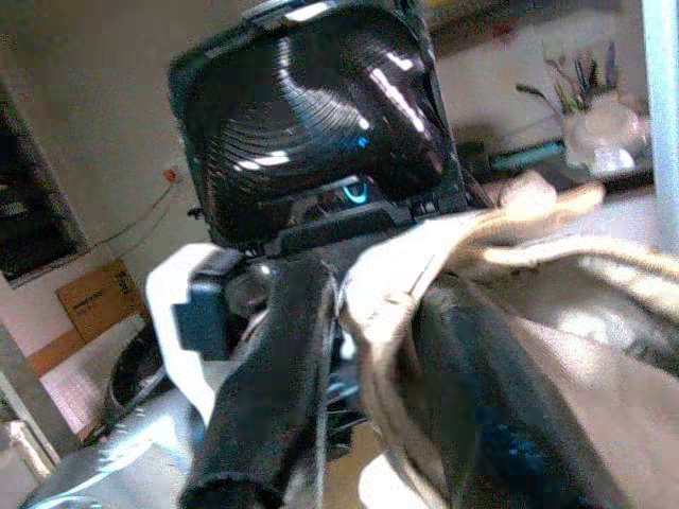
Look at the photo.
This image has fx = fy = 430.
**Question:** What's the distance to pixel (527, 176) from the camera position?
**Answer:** 1.13 m.

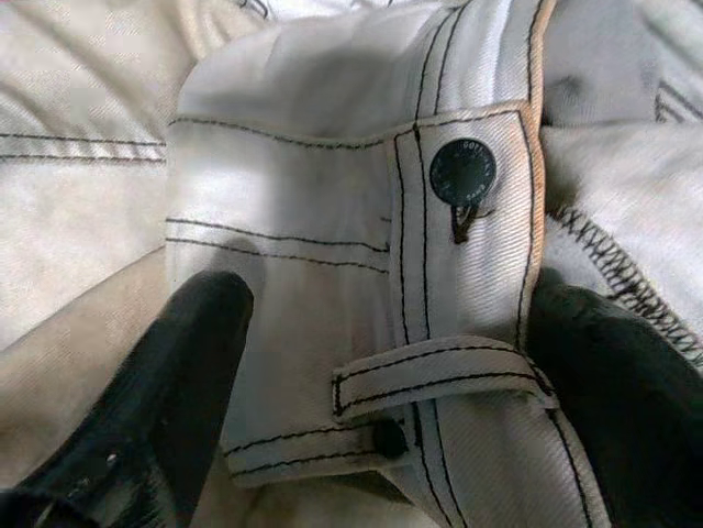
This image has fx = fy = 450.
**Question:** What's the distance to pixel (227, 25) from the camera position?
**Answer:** 0.15 m.

